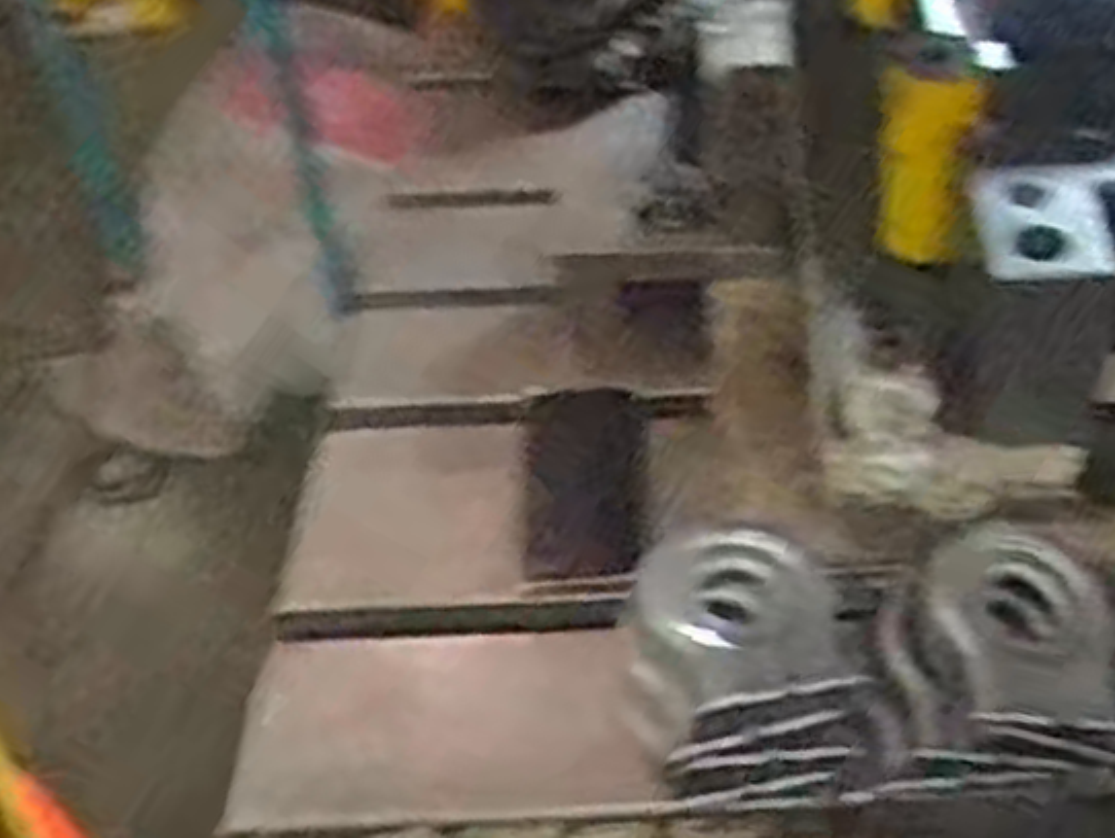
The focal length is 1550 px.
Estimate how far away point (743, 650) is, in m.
0.734
